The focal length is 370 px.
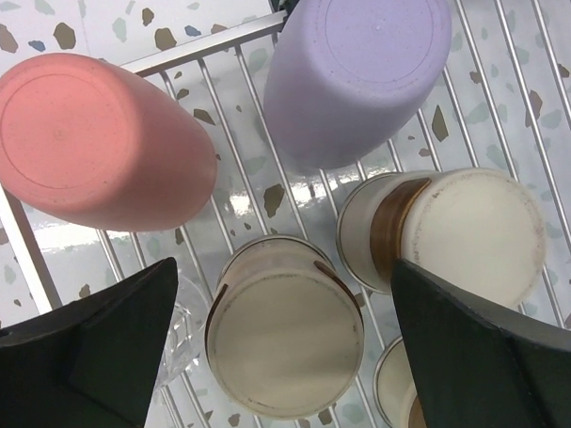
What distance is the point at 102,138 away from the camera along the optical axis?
12.0 cm

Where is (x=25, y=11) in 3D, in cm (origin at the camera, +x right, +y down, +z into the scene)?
(-18.4, -14.3, 26.4)

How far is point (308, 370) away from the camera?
14.9 centimetres

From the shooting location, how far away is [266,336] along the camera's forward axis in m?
0.148

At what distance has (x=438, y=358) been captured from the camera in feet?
0.327

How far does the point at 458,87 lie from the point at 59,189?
10.77 inches

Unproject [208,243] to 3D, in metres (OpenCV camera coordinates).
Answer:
(-0.057, 0.022, 0.274)

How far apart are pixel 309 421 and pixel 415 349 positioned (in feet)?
0.660

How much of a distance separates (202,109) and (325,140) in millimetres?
137

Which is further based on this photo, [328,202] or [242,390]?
[328,202]

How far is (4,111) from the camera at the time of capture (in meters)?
0.118

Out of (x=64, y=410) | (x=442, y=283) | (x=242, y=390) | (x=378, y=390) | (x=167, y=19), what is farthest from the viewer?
(x=167, y=19)

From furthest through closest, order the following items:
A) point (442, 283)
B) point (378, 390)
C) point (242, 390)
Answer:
1. point (378, 390)
2. point (242, 390)
3. point (442, 283)

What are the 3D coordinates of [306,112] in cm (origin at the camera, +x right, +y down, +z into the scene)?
(0.8, -4.1, 15.0)

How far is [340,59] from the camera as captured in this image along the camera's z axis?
4.91 inches

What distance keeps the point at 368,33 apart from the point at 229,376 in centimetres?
13.7

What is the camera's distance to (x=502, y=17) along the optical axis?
0.891 ft

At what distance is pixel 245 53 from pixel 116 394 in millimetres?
240

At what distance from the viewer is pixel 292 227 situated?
27.7 cm

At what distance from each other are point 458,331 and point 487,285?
0.253 ft

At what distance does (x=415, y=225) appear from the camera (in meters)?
0.150

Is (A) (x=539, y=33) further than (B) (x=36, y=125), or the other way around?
(A) (x=539, y=33)
